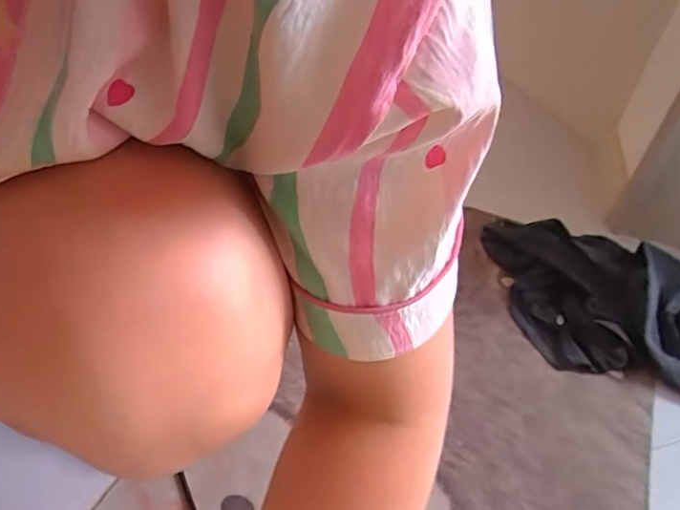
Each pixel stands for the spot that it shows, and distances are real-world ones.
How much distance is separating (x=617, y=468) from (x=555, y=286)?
22.8 cm

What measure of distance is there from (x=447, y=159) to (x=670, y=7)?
2.596ft

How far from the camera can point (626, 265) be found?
693mm

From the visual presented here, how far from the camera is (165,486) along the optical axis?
1.607ft

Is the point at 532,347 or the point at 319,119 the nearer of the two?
the point at 319,119

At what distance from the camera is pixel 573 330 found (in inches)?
25.74

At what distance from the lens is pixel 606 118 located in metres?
0.95

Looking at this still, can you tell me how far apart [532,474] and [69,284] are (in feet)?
1.63

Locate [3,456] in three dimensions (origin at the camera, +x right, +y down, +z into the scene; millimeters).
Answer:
(-383, 230, 581)

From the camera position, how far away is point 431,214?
213 mm

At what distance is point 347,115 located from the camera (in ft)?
0.54

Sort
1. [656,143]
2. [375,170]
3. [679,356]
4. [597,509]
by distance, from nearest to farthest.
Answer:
[375,170] < [597,509] < [679,356] < [656,143]

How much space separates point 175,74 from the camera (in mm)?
173

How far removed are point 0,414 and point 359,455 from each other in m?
0.16

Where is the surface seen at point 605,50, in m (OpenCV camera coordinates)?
(0.459, -0.357, 0.966)

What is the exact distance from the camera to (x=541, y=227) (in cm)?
74.3

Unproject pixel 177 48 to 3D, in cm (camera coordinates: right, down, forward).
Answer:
(-5.2, -6.6, 16.7)

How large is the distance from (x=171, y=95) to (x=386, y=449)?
7.59 inches

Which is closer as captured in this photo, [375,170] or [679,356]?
[375,170]

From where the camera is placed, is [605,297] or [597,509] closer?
[597,509]

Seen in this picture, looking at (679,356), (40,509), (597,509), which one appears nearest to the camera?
(597,509)

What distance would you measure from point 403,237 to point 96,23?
0.13 m

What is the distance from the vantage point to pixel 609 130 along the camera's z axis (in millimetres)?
940
